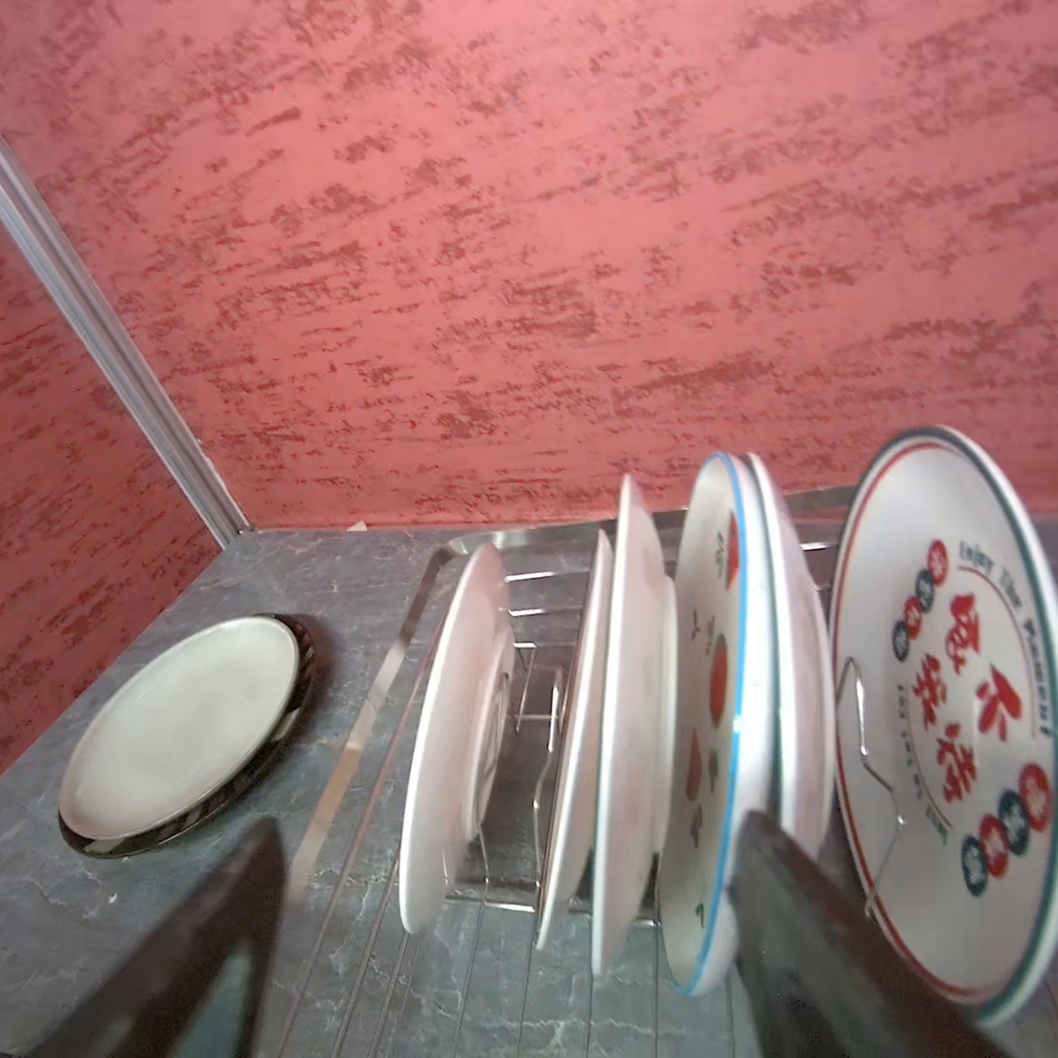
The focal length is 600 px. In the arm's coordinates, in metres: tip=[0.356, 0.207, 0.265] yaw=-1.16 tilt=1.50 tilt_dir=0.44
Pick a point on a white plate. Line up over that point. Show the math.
White plate: pixel (455, 758)
Going straight down, the gripper lands: below the image
Gap right in the image ≈ -0.058 m
Gap up in the image ≈ 0.108 m
Image right, in the arm's axes = (cos(yaw), sin(yaw)) = (cos(-1.16), sin(-1.16)) = (0.399, -0.917)
Image up, in the arm's axes = (-sin(yaw), cos(yaw)) = (0.917, 0.399)
Move = gap right · image right + gap up · image up = -0.058 · (0.399, -0.917) + 0.108 · (0.917, 0.399) = (0.076, 0.096) m
Target = tip + move = (0.356, 0.207) + (0.076, 0.096) = (0.432, 0.303) m
Distance to move = √(0.076² + 0.096²) = 0.122 m
Lined up to begin with (within 0.02 m)? 0.122 ≥ 0.02, so no
